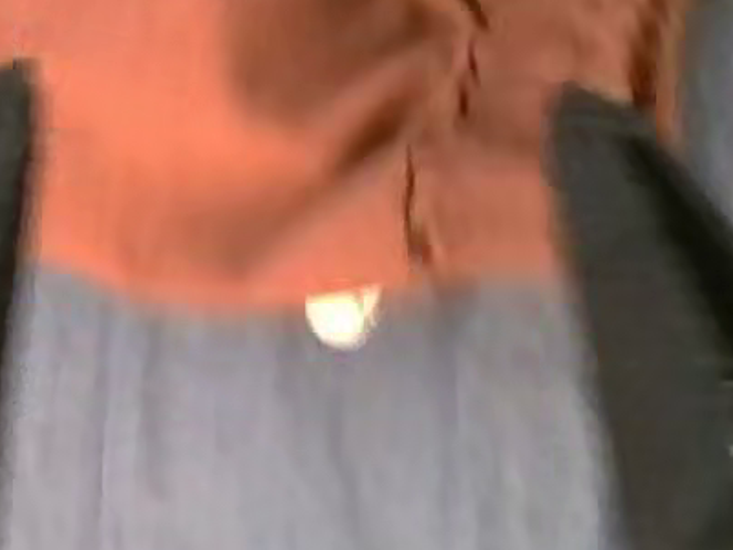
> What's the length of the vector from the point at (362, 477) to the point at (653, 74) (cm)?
~11.2 centimeters
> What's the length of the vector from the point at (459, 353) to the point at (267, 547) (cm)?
~6.6 centimeters
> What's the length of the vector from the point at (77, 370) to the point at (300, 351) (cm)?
~5.9 centimeters
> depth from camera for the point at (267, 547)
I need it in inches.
Depth: 11.0 inches.
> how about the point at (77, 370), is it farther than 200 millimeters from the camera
Yes.
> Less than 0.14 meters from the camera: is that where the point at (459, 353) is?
No.
